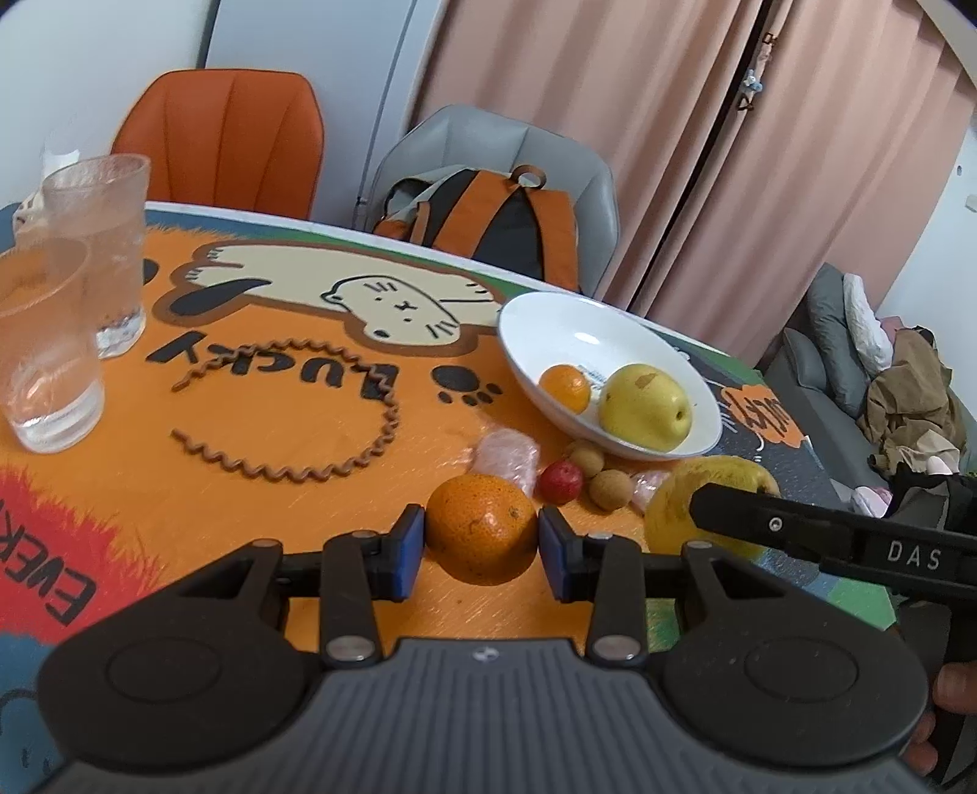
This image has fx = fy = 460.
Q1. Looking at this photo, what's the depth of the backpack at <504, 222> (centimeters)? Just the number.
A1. 73.2

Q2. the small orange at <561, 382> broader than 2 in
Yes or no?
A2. no

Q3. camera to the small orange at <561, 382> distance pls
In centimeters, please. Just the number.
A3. 31.1

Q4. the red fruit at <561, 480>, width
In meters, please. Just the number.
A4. 0.029

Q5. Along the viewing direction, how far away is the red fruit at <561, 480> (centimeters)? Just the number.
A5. 26.9

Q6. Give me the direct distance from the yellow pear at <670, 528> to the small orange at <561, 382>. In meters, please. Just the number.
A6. 0.151

